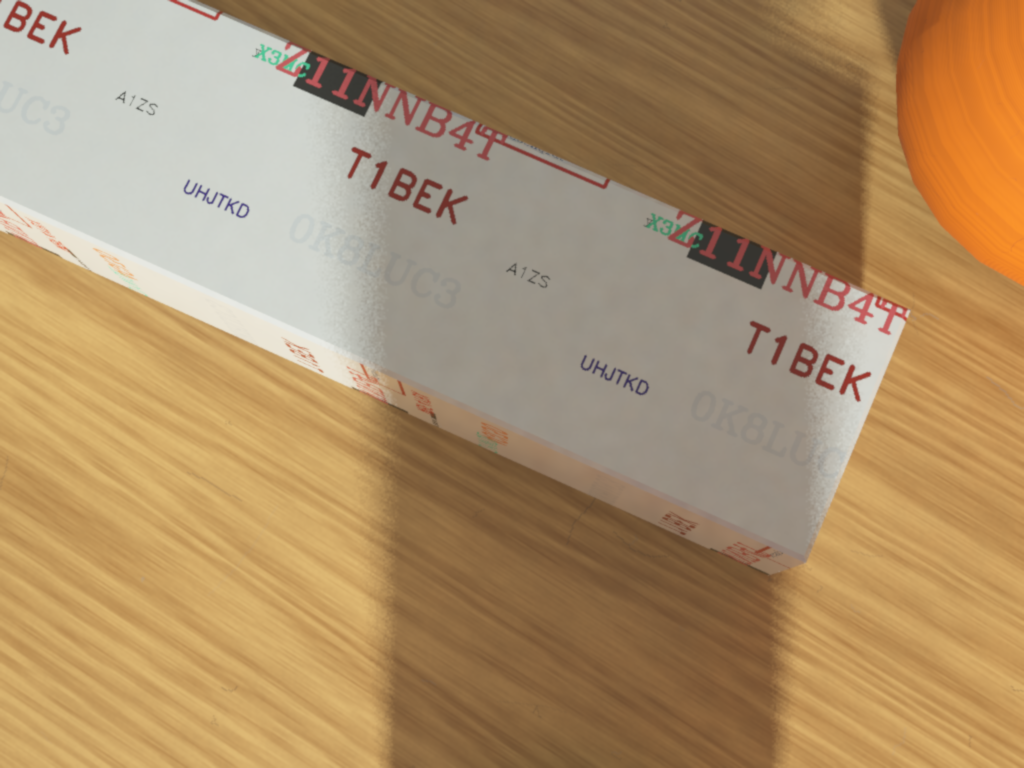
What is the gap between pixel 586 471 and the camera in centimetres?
23.5

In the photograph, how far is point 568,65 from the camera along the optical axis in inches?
10.88

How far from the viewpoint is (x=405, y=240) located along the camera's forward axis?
234 millimetres

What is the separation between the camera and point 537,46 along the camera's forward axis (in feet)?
0.91

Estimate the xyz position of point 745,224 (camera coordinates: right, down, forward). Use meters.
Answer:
(0.043, -0.029, 0.271)

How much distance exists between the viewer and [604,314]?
0.761 ft

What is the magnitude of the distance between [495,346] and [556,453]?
19 mm

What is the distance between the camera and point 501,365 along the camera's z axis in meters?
0.23

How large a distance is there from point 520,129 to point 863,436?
0.276ft

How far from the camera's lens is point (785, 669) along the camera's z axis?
0.26m

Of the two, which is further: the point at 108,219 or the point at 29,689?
the point at 29,689

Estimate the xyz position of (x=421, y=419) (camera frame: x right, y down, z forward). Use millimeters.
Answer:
(-16, 6, 263)

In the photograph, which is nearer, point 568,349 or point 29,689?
point 568,349

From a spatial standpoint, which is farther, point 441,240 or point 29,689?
point 29,689

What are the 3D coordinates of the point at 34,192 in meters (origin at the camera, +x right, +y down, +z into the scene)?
(-0.076, -0.031, 0.235)

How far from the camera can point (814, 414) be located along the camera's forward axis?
229mm

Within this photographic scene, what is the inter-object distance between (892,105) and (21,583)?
0.18 metres

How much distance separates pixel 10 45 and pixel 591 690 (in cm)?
14.5

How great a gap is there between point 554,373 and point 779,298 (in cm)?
3.8

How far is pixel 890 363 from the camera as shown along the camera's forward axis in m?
0.27

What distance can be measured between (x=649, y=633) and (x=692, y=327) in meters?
0.06
